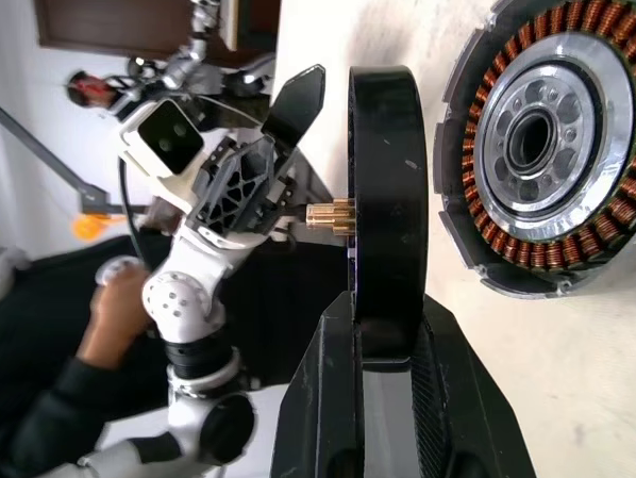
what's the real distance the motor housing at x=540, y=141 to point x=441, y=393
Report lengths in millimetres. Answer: 101 millimetres
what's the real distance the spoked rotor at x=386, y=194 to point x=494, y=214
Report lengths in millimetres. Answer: 86 millimetres
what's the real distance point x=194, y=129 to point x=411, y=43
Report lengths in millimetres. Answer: 153 millimetres
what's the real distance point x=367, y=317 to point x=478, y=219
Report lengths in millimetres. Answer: 90 millimetres
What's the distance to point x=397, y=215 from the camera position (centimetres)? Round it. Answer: 8 centimetres
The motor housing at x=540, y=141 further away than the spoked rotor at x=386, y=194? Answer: yep
